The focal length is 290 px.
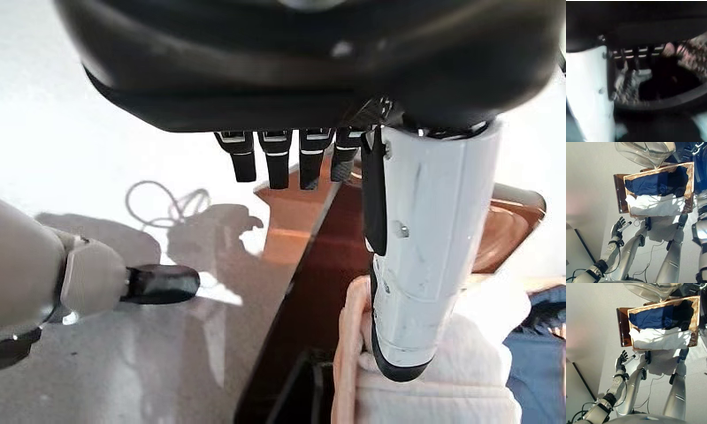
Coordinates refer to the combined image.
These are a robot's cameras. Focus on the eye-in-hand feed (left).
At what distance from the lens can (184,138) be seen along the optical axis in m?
0.564

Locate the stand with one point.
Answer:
(328,265)

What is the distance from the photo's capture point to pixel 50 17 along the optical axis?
55.6 cm

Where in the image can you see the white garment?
[451, 379]

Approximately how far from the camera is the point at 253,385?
38.3 cm
